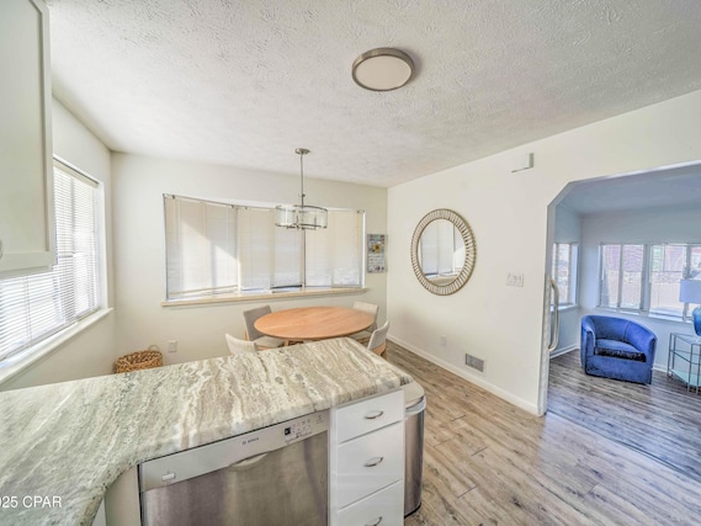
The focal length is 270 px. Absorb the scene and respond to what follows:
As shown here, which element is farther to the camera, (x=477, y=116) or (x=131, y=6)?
(x=477, y=116)

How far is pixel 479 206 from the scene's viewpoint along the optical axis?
2790 millimetres

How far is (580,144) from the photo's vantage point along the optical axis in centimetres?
197

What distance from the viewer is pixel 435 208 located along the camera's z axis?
3370 millimetres

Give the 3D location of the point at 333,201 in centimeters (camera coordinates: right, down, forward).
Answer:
(-22, -90, 393)

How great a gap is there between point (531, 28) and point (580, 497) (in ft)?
8.34

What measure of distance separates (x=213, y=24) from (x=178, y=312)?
2.91m

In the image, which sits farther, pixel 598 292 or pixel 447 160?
pixel 598 292

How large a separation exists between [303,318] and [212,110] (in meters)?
2.01

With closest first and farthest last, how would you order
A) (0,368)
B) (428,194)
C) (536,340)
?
(0,368)
(536,340)
(428,194)

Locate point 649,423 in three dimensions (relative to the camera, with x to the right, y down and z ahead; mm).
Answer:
(2625, 1398, 2171)

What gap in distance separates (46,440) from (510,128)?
9.76ft

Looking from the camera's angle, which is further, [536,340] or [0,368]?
[536,340]

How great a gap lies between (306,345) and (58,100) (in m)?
2.26

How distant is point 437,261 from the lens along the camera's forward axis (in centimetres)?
339

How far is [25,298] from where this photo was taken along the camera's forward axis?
1.66 m

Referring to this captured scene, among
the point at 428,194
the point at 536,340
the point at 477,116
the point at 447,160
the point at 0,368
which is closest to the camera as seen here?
the point at 0,368

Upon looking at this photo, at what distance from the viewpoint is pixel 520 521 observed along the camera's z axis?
1421 millimetres

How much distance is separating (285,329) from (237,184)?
1938 mm

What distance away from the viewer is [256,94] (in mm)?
1713

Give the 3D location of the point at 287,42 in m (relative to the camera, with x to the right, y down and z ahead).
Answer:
(-0.28, -1.03, 1.28)

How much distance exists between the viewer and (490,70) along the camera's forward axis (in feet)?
4.58

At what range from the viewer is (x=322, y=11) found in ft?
3.62
